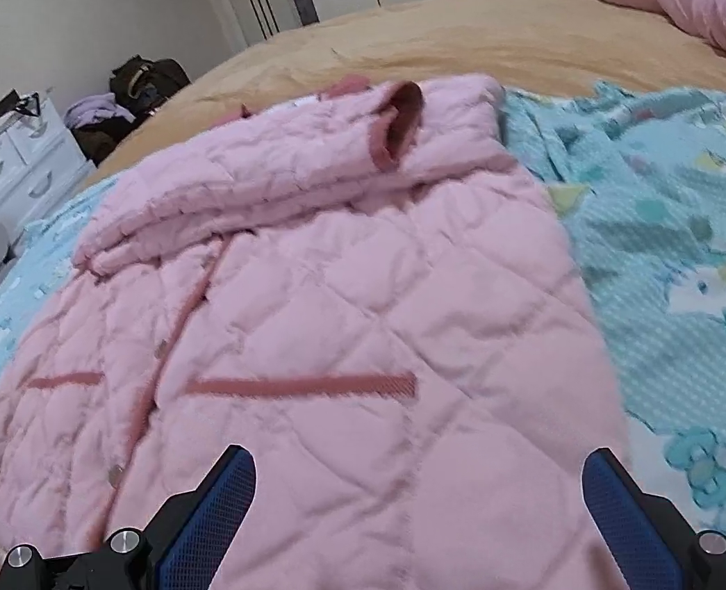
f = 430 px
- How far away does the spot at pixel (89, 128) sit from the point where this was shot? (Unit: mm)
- ~1525 millimetres
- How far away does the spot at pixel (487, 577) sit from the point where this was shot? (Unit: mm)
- ~124 millimetres
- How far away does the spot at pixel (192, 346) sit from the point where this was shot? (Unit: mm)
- ~281 millimetres
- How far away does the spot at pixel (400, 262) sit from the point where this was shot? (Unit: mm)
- ~274 millimetres
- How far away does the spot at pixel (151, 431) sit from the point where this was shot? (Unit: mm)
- ~240 millimetres
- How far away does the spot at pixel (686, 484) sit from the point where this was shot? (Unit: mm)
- ~141 millimetres
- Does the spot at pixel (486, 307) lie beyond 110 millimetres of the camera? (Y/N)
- Y
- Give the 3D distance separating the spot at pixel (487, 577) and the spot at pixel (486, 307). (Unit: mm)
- ~138 millimetres
